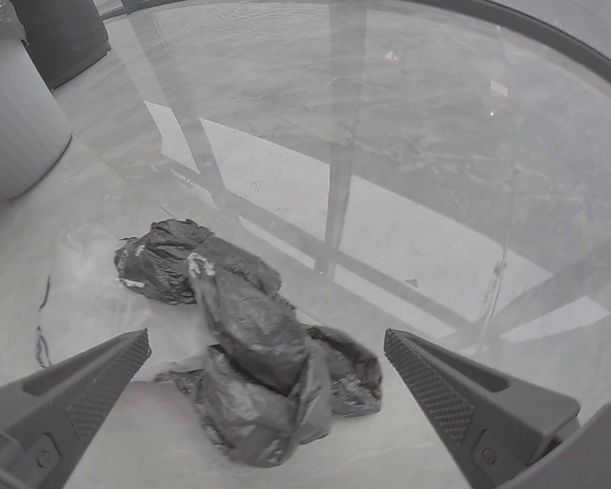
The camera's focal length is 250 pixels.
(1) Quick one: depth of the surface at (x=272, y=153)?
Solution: 9.5 in
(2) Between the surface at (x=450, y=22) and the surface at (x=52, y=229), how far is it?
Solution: 35.7 in
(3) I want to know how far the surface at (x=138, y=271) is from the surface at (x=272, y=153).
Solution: 7.2 in
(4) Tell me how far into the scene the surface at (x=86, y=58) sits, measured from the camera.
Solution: 17.6 in
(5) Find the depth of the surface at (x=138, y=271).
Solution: 3.8 in
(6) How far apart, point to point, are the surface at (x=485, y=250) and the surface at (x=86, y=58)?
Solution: 39.6 in
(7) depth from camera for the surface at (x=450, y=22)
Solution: 17.9 in
